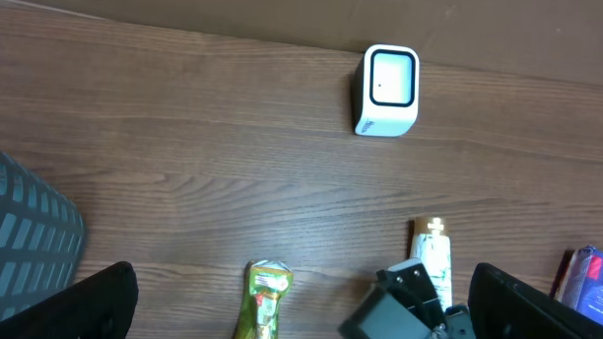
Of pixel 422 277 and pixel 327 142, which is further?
pixel 327 142

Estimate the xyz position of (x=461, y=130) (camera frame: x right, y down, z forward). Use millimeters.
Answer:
(287, -70, 572)

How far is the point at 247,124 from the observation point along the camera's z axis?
50.6 centimetres

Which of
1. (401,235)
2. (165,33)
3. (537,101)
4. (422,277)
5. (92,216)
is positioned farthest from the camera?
(537,101)

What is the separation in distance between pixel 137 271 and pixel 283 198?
0.218m

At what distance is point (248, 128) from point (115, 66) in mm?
232

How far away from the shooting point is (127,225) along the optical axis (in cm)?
43.1

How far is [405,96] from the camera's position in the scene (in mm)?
488

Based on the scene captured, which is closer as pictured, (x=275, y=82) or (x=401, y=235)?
(x=401, y=235)

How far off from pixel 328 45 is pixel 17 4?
51.0 centimetres

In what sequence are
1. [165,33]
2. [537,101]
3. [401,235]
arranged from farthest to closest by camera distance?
1. [537,101]
2. [165,33]
3. [401,235]

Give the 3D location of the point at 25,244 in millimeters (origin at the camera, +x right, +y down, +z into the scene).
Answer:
(-236, 64, 269)

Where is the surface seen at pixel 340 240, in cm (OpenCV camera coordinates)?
(5.7, 10.6, 47.4)

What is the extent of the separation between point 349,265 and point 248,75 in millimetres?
343

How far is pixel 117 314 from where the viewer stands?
0.263ft

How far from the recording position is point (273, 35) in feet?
1.840

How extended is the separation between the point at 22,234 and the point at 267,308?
25.4 centimetres

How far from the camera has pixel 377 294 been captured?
259 millimetres

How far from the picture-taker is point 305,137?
0.516 m

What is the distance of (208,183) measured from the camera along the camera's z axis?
18.39 inches

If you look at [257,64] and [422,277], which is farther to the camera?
[257,64]

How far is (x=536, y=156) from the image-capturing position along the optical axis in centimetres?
58.4

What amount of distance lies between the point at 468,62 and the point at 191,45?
1.672ft
